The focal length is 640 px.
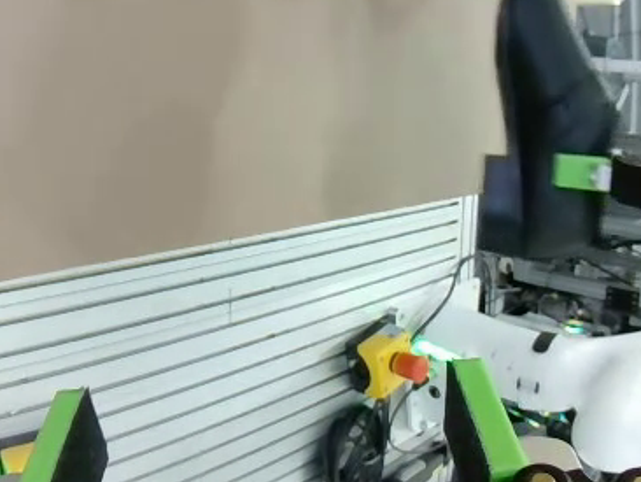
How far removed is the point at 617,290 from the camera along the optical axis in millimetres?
2505

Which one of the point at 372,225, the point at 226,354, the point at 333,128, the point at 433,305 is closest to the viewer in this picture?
the point at 333,128

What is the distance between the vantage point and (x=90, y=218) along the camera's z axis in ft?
1.372

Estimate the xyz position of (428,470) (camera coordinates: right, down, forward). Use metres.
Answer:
(0.190, 0.397, 1.050)

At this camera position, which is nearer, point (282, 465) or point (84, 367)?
point (84, 367)

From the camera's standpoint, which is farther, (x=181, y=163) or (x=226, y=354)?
(x=226, y=354)

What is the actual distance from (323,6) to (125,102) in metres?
0.217

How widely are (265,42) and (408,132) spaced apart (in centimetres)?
21.8

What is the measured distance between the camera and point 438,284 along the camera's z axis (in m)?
1.016

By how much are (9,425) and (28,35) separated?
371 millimetres

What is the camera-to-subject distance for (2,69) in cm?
35.3

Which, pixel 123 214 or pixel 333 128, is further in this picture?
pixel 333 128

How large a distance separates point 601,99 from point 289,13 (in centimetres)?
26.4

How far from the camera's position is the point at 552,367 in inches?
32.99

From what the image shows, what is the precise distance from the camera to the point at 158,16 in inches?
16.82

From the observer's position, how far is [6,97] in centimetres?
35.8

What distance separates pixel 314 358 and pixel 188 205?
408 mm

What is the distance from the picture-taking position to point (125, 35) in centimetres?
41.1

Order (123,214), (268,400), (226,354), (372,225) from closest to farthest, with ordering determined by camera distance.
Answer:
(123,214), (226,354), (268,400), (372,225)

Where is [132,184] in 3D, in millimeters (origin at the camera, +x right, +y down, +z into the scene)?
(-134, -39, 439)

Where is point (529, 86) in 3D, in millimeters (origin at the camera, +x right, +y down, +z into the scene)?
(150, -108, 430)

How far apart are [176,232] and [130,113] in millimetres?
99

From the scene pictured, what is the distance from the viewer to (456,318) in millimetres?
971
